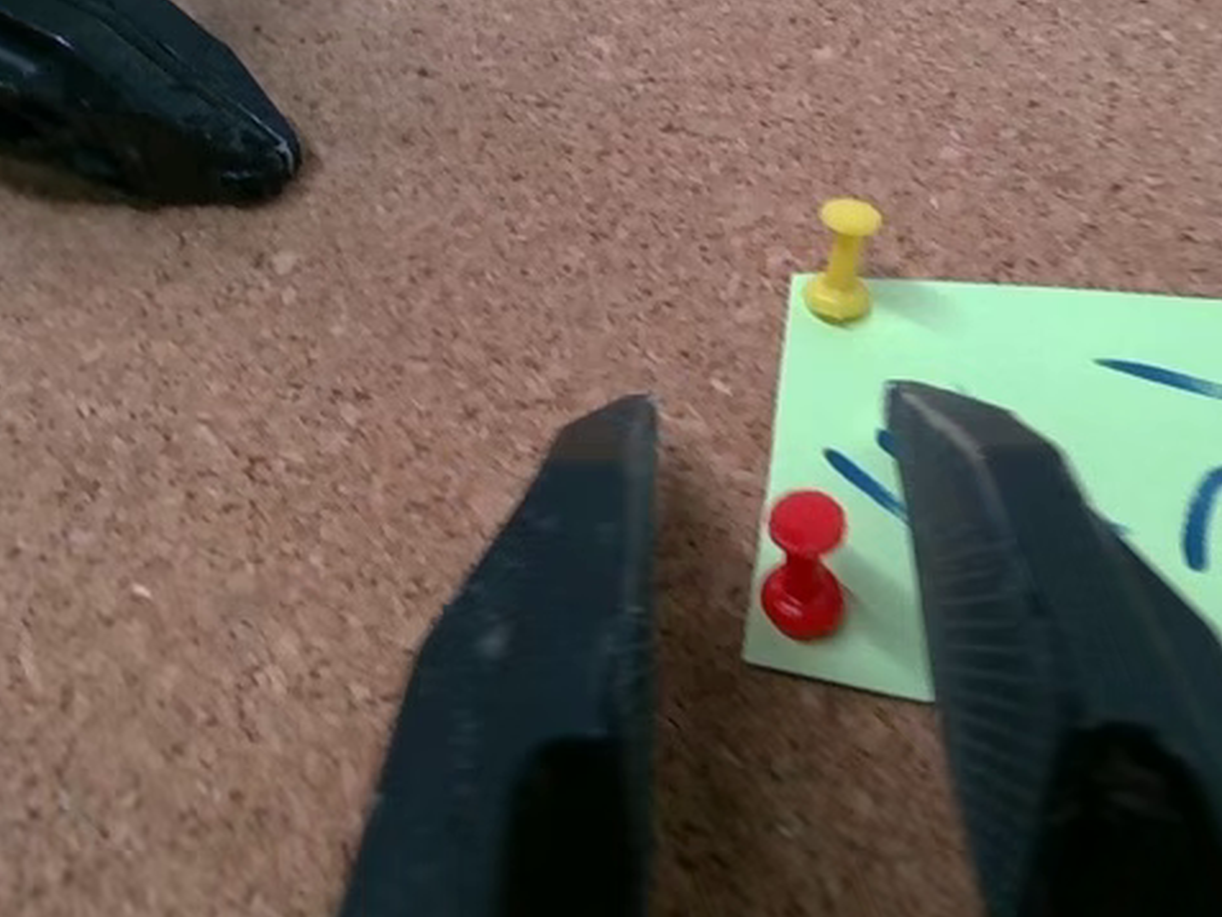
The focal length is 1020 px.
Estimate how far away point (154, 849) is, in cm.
9.0
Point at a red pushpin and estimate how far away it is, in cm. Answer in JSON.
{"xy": [800, 564], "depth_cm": 9.1}
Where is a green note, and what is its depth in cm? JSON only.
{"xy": [1202, 511], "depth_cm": 9.8}
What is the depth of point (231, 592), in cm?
10.6
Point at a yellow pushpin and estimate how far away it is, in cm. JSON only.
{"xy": [844, 262], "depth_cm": 11.6}
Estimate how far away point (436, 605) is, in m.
0.102
